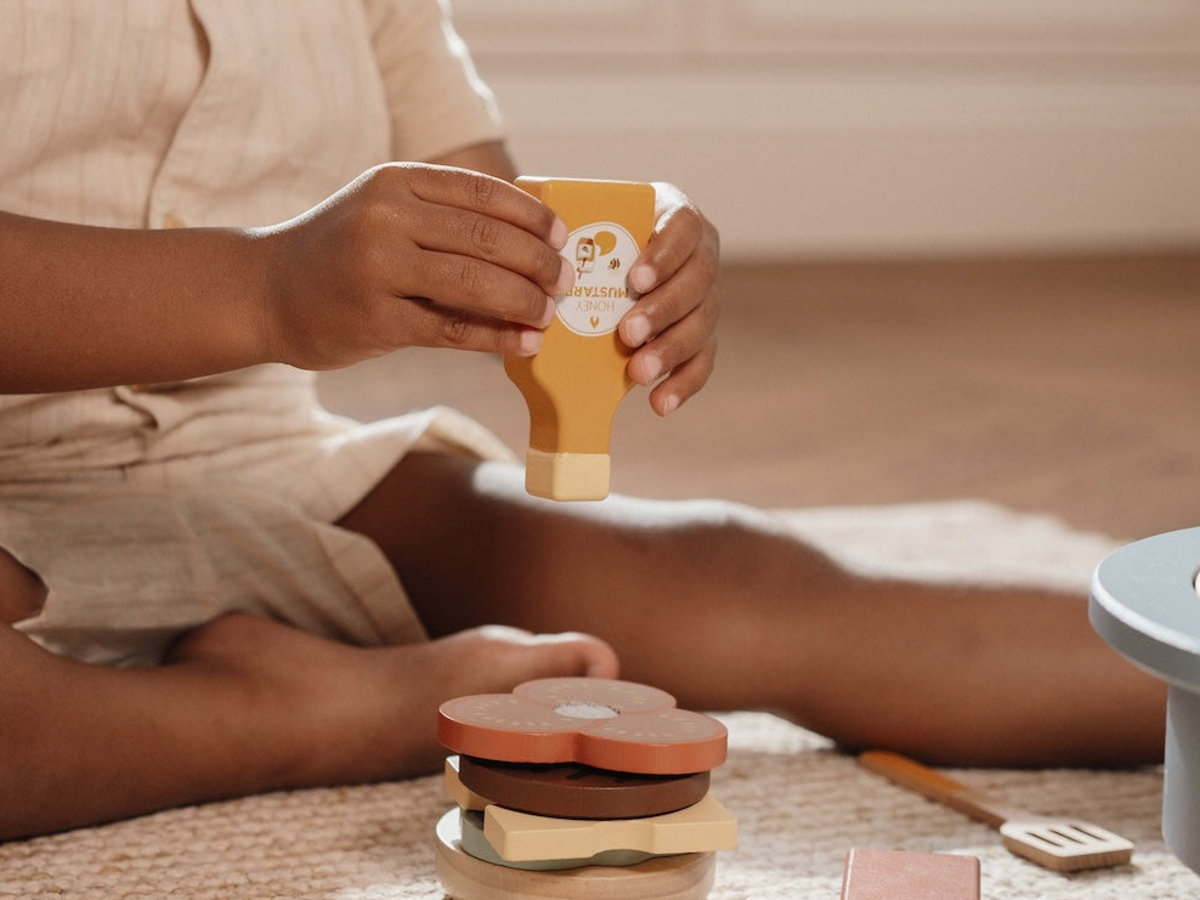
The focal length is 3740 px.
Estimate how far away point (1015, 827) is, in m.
1.056
